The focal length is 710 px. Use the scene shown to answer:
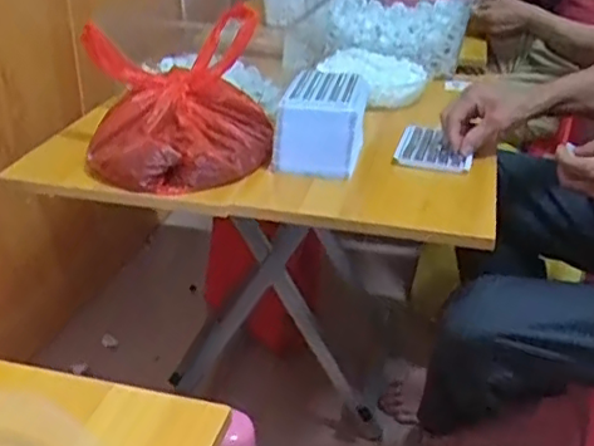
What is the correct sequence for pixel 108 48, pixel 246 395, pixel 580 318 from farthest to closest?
pixel 246 395 > pixel 108 48 > pixel 580 318

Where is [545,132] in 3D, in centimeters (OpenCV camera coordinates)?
(46.1, -16.8, 131.2)

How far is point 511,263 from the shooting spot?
113.3cm

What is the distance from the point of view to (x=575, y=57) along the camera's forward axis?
140.5 cm

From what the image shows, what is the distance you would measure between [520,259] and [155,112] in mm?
614

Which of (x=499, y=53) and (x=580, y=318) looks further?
(x=499, y=53)

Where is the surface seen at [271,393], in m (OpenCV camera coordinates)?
(-0.042, 0.286, 1.186)

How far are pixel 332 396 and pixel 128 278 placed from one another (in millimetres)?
713

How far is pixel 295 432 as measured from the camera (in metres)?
1.192

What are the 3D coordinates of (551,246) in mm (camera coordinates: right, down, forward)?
(383, 36, 1062)

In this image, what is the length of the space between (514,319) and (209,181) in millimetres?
384

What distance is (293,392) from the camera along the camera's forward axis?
1181 millimetres

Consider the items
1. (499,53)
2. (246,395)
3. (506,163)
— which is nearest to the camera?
(506,163)

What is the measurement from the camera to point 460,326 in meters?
0.790

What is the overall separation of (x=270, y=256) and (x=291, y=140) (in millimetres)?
246

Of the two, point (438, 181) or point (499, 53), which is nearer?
point (438, 181)

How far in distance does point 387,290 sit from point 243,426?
99.9 cm

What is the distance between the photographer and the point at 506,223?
1053 millimetres

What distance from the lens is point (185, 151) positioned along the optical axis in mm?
828

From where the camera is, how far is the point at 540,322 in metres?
0.778

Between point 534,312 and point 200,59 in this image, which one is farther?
point 200,59

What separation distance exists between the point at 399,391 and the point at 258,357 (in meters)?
0.251

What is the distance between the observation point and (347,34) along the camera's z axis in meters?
1.253
